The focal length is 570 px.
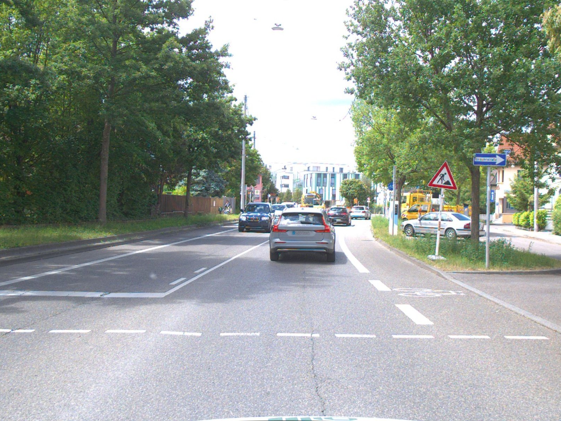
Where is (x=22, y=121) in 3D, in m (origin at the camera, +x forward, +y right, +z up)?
(22.91, -10.41, 3.44)

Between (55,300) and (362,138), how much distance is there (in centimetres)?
3434

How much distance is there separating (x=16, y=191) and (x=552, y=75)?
23.0 m

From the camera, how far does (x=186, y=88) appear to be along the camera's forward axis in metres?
25.4

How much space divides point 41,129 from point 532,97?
777 inches

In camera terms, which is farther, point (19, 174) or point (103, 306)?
point (19, 174)

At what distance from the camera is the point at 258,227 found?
107 feet

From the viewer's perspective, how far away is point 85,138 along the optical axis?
28.7 metres

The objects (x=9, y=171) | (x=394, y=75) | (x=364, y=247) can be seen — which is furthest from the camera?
(x=9, y=171)

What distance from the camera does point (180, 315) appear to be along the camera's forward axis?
26.2 feet

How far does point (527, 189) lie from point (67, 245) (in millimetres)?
45345

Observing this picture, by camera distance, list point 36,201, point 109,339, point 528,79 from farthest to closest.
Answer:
point 36,201
point 528,79
point 109,339

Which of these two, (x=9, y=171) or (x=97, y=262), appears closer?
(x=97, y=262)

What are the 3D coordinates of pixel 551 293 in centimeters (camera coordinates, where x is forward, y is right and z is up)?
(1059, 508, -147)

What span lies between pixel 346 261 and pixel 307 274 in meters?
3.24

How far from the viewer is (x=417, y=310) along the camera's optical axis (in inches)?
340

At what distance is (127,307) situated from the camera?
8.60 m

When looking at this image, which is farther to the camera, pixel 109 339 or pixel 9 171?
pixel 9 171

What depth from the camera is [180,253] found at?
1820cm

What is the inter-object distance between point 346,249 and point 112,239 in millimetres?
8736

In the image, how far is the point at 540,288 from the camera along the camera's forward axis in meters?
11.1

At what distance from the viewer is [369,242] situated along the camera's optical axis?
24.6 metres

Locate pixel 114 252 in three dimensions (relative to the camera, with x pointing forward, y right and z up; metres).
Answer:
(17.98, -5.27, -1.26)
